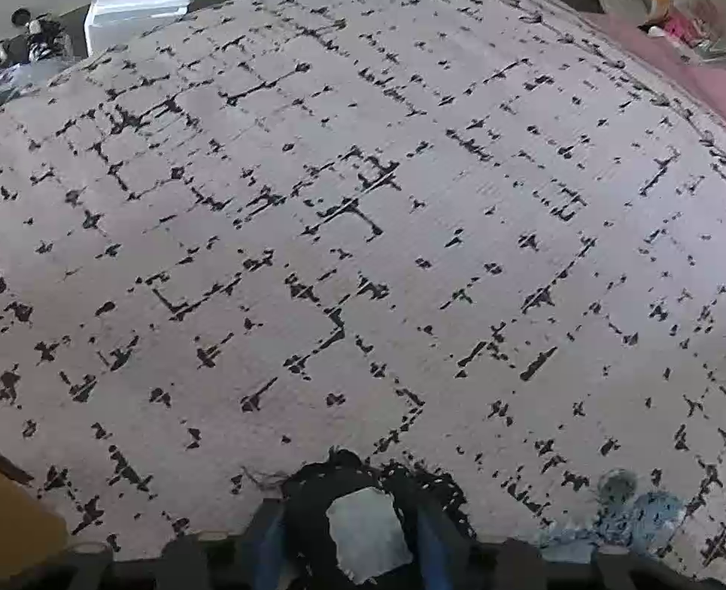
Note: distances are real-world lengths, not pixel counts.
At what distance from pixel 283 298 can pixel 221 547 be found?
0.369ft

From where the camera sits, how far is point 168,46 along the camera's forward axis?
0.264m

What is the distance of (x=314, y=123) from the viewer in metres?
0.244

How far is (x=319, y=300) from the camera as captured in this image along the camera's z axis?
19.8 cm

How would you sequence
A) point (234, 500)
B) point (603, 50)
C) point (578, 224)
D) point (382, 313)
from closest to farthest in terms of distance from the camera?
point (234, 500) < point (382, 313) < point (578, 224) < point (603, 50)

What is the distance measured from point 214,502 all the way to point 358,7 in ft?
0.919

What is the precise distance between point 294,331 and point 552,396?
93 mm

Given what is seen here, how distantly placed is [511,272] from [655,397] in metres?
0.075

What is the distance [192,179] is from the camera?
8.70 inches

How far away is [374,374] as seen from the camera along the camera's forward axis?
185 millimetres

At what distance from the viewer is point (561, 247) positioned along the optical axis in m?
0.224

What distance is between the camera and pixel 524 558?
8.6 cm

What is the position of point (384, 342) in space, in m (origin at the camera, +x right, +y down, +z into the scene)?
(0.007, 0.016, 0.192)

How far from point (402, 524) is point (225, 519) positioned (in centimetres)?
5.3

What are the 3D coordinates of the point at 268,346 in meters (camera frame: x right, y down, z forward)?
(-0.032, 0.017, 0.185)

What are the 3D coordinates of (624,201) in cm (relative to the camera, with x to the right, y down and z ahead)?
(12.4, -4.8, 24.5)

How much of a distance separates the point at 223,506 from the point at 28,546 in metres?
0.062

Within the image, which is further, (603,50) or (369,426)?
(603,50)

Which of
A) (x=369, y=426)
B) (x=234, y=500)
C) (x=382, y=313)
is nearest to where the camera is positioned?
(x=234, y=500)

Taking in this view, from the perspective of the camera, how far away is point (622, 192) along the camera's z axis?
24.8cm

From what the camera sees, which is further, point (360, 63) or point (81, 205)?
point (360, 63)

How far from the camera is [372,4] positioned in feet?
1.012

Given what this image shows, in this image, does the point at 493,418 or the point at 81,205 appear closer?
the point at 493,418
